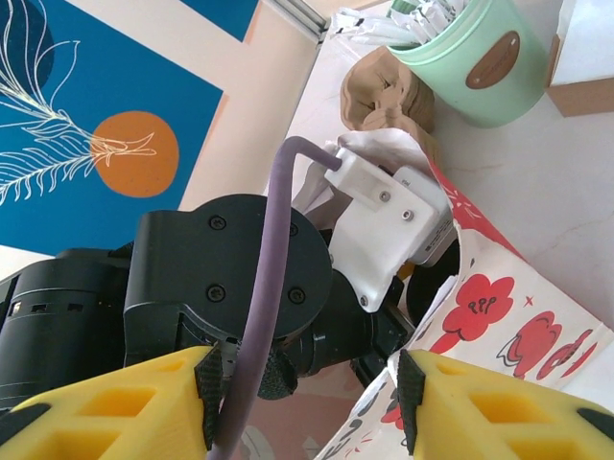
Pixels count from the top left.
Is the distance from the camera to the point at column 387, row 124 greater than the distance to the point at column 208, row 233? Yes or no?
Yes
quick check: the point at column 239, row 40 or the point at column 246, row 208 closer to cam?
point at column 246, row 208
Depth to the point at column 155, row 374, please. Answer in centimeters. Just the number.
7.4
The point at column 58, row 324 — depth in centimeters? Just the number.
15.2
